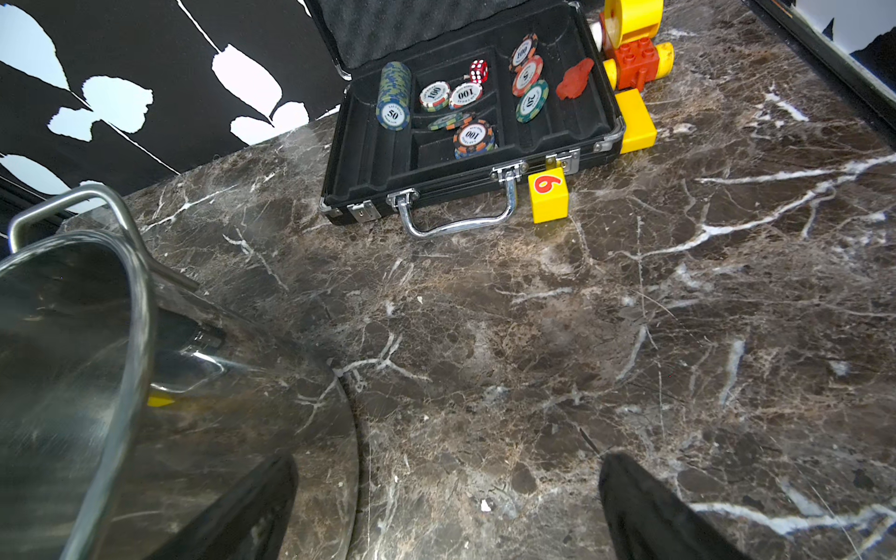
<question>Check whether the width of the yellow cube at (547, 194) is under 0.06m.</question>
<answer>Yes.</answer>
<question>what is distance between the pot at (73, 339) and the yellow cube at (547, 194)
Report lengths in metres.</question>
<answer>0.355</answer>
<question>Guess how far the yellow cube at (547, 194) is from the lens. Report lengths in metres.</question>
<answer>0.245</answer>
